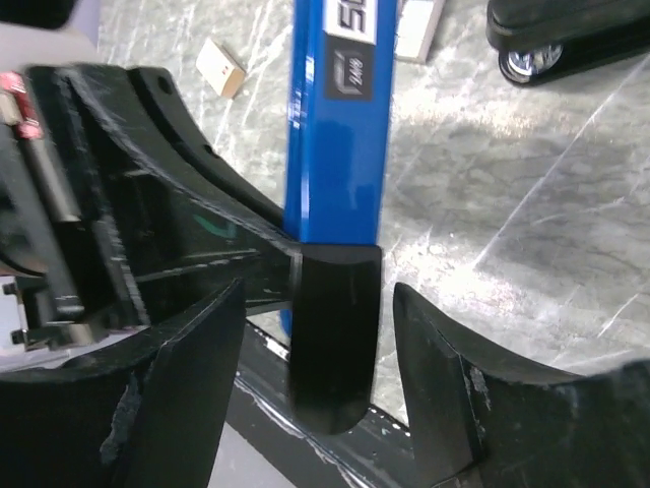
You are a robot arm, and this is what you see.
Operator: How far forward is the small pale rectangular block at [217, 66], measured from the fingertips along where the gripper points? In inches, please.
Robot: I'd say 11.7 in.
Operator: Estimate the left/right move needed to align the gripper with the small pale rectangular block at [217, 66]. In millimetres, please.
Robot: I'd say 109 mm to the left.
